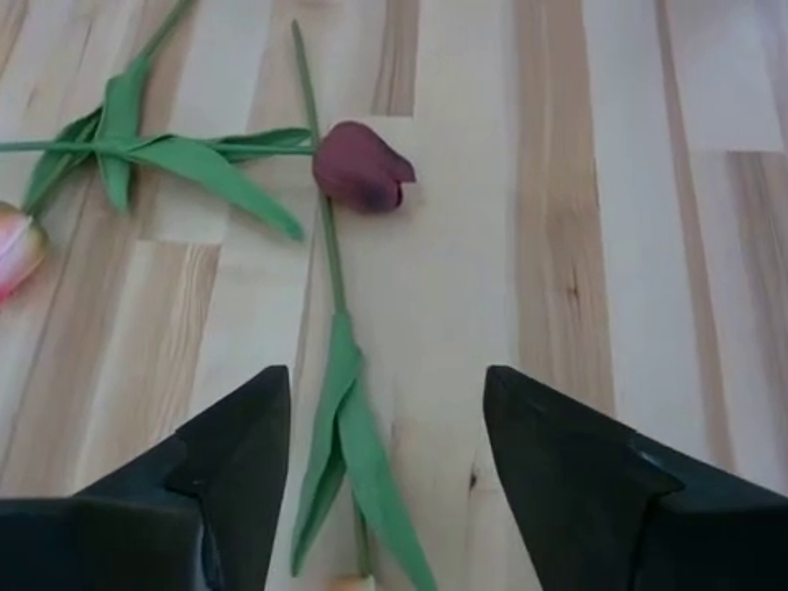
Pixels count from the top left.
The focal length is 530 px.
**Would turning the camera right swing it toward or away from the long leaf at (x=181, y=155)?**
away from

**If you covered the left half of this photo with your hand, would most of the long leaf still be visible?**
no

